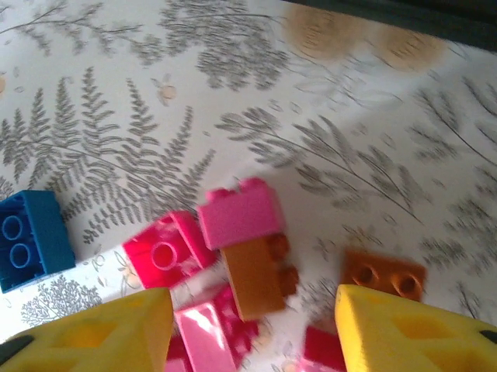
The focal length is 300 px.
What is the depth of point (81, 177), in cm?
18.0
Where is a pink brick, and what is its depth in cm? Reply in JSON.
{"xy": [216, 336], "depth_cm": 12.6}
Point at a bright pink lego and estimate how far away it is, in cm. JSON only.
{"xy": [168, 252], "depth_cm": 14.5}
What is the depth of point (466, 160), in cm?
13.6
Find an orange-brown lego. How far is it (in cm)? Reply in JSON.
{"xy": [392, 275], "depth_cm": 12.1}
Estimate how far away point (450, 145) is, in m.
0.138
